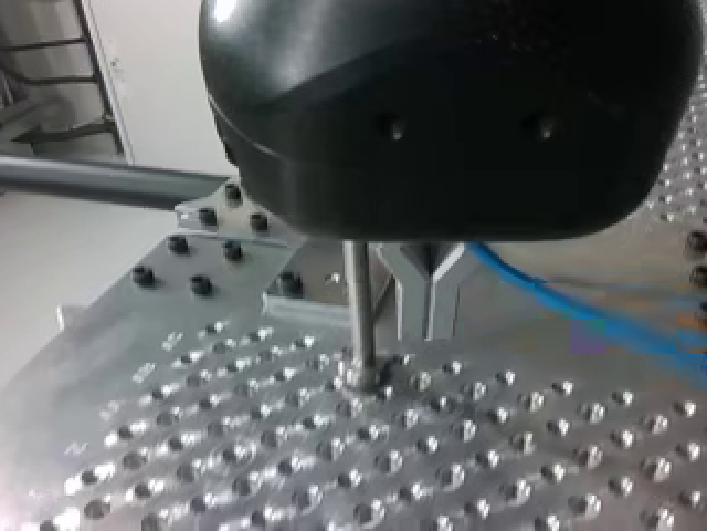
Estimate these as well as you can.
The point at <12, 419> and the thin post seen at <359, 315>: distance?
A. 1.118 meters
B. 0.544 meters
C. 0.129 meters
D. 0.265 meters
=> C.
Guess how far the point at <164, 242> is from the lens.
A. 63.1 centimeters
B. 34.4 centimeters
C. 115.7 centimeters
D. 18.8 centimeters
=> B.
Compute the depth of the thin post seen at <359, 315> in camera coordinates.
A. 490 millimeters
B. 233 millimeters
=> B.
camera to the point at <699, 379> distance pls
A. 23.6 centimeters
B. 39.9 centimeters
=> A.
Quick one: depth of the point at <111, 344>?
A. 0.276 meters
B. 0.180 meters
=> A.
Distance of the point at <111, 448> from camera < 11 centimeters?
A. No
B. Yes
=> A.
